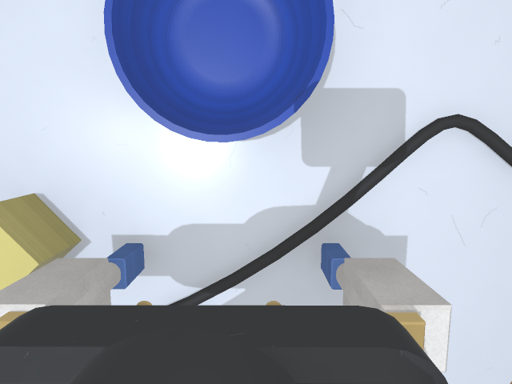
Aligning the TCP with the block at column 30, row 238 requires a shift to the left.
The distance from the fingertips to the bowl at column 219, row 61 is 93 millimeters.
